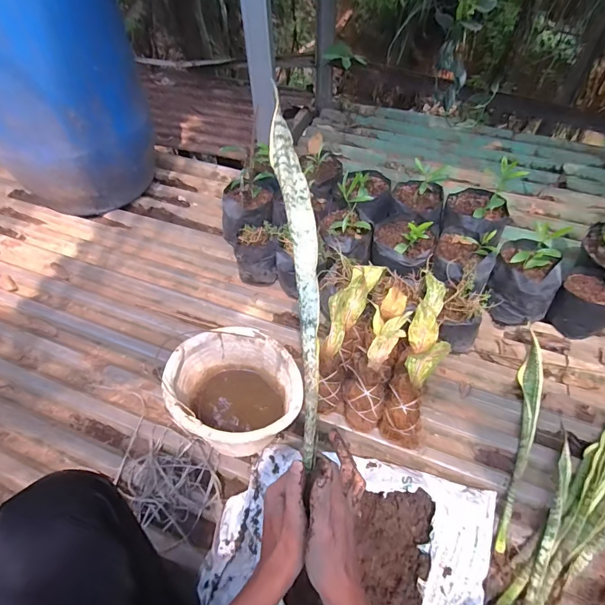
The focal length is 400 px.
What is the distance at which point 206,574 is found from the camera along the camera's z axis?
2.209 feet

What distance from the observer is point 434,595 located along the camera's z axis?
24.01 inches

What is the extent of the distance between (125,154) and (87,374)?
2.264 ft

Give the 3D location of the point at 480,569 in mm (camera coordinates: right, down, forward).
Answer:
(281, 424, 635)

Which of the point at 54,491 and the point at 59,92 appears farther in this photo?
the point at 59,92

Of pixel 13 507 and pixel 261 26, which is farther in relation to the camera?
pixel 261 26

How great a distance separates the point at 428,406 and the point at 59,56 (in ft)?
3.93

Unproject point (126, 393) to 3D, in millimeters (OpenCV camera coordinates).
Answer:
(-406, 209, 922)

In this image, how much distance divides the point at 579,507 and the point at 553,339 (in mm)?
397

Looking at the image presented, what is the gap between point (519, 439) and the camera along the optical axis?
81.2 cm

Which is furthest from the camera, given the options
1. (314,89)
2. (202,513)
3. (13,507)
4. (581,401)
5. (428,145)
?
(314,89)

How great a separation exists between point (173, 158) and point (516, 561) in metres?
1.53

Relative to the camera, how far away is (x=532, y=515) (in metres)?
0.73

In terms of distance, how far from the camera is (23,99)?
1.01 meters

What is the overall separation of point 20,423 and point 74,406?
0.11 m

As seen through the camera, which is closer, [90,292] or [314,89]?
[90,292]

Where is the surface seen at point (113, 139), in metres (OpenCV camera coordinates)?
(-0.553, -0.479, 1.175)

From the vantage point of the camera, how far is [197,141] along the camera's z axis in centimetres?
156.1

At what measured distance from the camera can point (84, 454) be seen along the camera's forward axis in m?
0.83

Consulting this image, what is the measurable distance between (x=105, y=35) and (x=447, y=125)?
3.942ft

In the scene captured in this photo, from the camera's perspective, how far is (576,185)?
1.33 metres

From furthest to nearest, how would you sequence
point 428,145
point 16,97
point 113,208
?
point 428,145 → point 113,208 → point 16,97

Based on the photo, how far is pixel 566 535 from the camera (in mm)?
680
